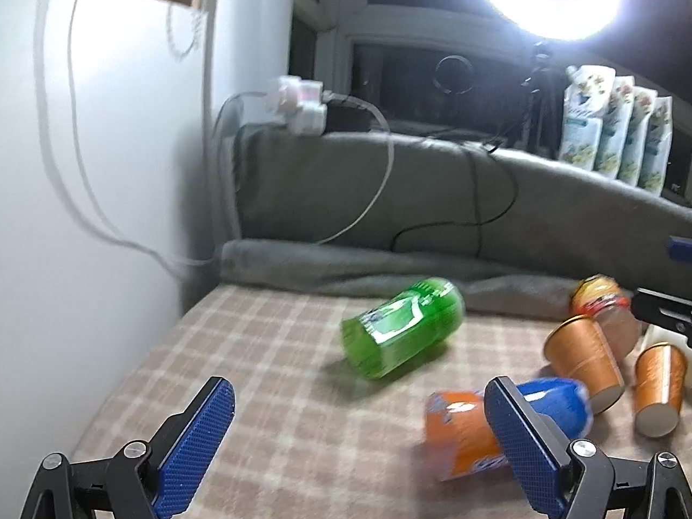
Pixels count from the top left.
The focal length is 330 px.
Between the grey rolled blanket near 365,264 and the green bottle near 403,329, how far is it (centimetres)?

15.3 cm

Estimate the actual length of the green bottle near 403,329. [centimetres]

13.0 cm

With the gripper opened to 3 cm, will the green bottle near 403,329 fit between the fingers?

no

